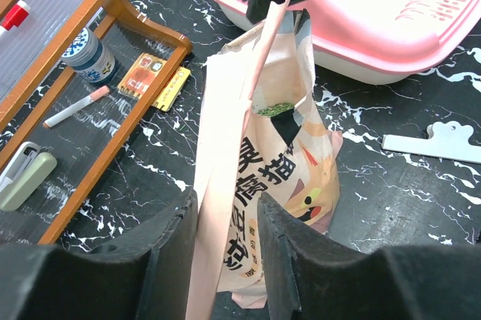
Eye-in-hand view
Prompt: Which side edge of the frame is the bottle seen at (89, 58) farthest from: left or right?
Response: Right.

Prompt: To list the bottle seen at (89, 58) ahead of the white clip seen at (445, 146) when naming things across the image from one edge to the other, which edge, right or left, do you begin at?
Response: Left.

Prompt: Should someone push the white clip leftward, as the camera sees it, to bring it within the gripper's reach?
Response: Yes.

